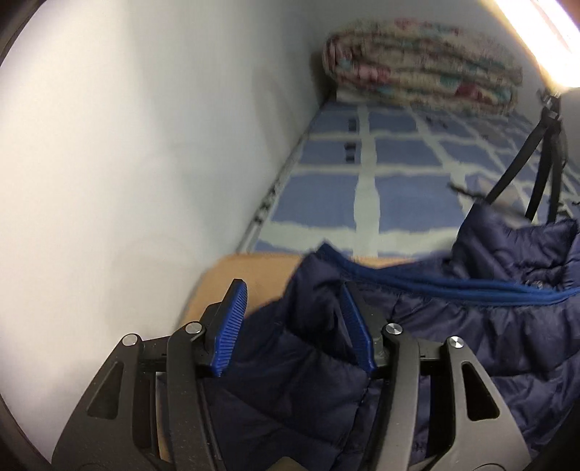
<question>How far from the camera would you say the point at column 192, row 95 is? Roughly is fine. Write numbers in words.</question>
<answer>eighteen centimetres</answer>
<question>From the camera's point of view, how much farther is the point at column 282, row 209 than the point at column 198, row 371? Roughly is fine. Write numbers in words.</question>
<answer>twenty-five centimetres</answer>
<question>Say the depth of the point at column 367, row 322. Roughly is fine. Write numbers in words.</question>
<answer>eight centimetres</answer>
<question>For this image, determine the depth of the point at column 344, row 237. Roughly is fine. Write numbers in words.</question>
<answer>twenty-four centimetres</answer>
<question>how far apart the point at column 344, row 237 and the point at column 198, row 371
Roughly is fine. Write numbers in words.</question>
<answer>twenty-one centimetres</answer>
